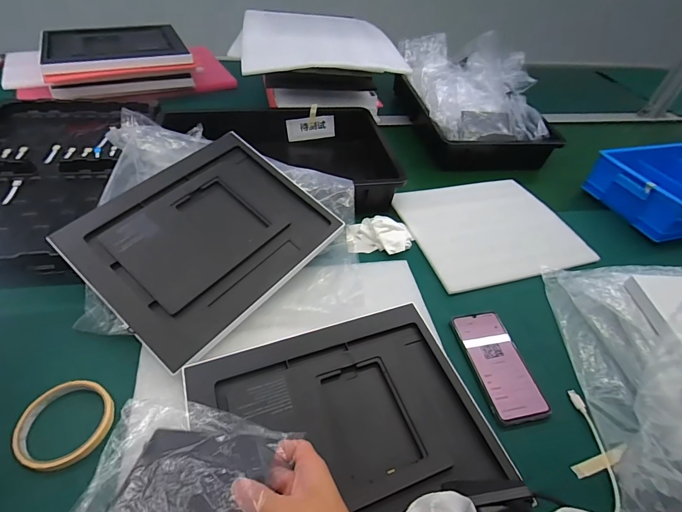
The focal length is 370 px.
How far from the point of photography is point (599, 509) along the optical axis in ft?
1.214

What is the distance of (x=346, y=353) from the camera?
1.469 ft

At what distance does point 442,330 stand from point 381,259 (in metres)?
0.147

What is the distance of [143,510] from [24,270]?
37.5cm

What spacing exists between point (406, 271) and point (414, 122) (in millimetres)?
492

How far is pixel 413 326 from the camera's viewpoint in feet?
1.597

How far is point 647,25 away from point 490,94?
2.110 feet

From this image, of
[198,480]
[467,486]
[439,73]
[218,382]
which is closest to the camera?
[198,480]

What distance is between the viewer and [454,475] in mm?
370

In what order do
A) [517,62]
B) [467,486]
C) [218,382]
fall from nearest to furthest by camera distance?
[467,486] → [218,382] → [517,62]

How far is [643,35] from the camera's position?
103.1 cm

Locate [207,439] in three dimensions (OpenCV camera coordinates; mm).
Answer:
(-119, 163, 328)

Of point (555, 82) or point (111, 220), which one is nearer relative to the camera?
point (111, 220)

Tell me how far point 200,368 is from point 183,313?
0.073 meters

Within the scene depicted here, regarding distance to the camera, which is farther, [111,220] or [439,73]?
[439,73]

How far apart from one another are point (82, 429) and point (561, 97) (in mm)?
1640

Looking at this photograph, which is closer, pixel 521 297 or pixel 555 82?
pixel 521 297

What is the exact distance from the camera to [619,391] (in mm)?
453

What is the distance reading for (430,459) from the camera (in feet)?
1.239

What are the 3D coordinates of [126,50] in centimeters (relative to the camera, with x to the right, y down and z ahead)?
(-50.0, -47.8, 85.6)

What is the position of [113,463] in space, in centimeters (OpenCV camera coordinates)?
(-21.0, 19.2, 34.0)

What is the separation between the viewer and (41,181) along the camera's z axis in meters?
0.620

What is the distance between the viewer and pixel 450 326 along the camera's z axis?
51.2 cm
